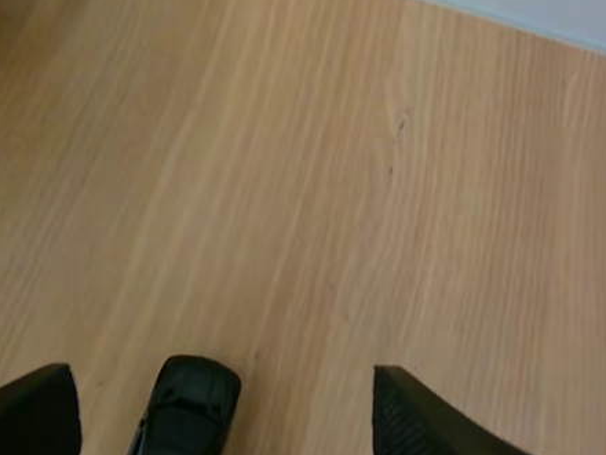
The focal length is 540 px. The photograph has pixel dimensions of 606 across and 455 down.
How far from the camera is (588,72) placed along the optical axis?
0.264m

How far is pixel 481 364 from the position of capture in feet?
0.665

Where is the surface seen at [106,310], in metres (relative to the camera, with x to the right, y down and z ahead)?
(-0.071, 0.030, 0.189)

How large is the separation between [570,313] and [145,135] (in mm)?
187

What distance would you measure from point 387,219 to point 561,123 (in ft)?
0.331

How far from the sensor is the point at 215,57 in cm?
23.6

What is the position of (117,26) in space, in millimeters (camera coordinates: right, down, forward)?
(-82, -88, 234)

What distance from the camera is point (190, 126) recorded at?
0.221 m

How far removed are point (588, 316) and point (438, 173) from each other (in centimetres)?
8.4

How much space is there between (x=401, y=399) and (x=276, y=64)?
177 millimetres

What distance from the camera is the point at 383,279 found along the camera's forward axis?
0.688 feet

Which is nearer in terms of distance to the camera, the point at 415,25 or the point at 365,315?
the point at 365,315

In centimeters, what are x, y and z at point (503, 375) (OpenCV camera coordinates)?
(7.6, 5.6, 20.3)

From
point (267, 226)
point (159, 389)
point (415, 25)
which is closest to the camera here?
point (159, 389)

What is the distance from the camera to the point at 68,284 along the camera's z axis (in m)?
0.191

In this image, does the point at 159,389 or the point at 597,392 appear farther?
the point at 597,392

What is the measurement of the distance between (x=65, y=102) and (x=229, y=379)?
0.132 meters

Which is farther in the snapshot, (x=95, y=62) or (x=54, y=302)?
(x=95, y=62)

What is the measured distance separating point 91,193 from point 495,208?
0.541 feet

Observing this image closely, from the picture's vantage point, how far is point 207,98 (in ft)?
0.746

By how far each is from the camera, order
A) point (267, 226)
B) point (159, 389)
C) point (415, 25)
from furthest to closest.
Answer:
point (415, 25)
point (267, 226)
point (159, 389)

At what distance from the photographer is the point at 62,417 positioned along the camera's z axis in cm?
10.6

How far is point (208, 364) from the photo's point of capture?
0.571ft
